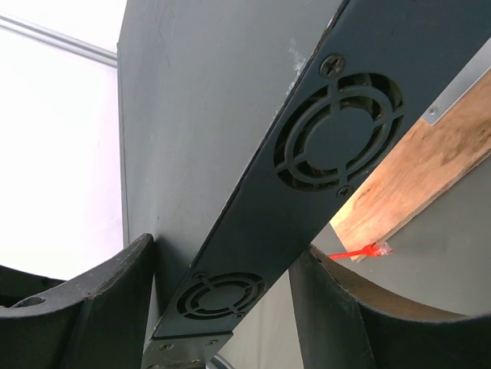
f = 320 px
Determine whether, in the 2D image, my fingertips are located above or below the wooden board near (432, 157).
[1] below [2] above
1
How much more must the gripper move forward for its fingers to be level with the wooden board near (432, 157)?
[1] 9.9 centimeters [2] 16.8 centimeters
2
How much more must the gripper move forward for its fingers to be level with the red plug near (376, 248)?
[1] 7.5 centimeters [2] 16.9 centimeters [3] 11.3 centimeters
3
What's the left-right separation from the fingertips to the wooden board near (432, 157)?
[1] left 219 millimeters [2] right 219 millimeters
2
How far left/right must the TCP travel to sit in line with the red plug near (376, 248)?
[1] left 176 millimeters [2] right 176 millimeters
2
